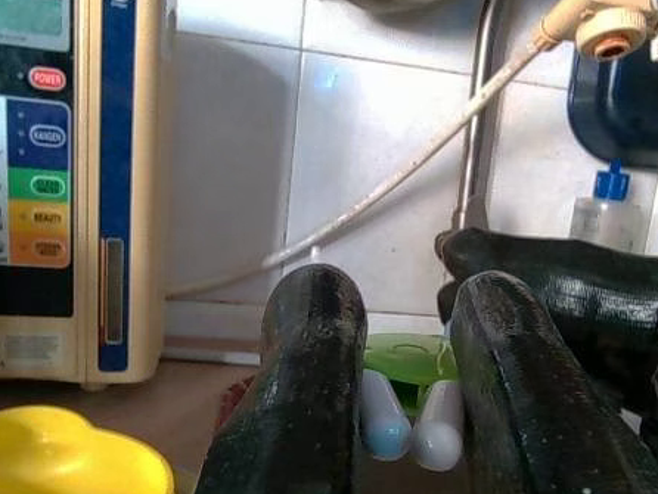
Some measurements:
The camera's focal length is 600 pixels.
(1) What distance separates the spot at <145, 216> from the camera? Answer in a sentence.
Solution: Measured from the camera, the spot at <145, 216> is 0.381 m away.
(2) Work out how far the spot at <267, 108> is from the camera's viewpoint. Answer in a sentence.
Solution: The picture puts the spot at <267, 108> at a depth of 0.543 m.
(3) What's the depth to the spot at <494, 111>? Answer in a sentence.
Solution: The range from the camera to the spot at <494, 111> is 0.567 m.
